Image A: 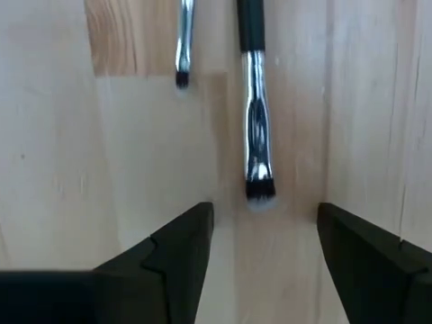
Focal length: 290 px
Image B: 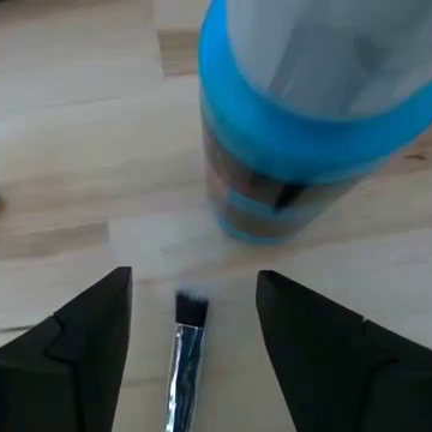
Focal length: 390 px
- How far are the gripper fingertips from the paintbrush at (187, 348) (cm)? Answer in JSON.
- {"result_cm": 2.3}
